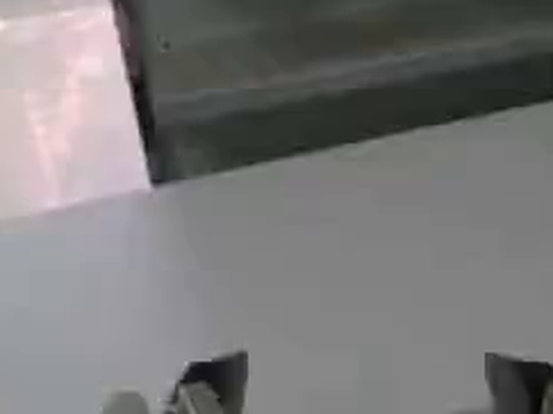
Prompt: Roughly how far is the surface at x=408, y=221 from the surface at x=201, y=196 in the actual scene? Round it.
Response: 0.17 m.

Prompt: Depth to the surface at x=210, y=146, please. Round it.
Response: 1.54 m.

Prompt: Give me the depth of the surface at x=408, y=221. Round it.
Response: 0.48 m.

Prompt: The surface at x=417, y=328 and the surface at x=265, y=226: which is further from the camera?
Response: The surface at x=265, y=226.

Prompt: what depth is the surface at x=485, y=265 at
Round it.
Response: 0.41 m.

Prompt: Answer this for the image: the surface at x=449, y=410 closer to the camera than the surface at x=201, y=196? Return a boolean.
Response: True

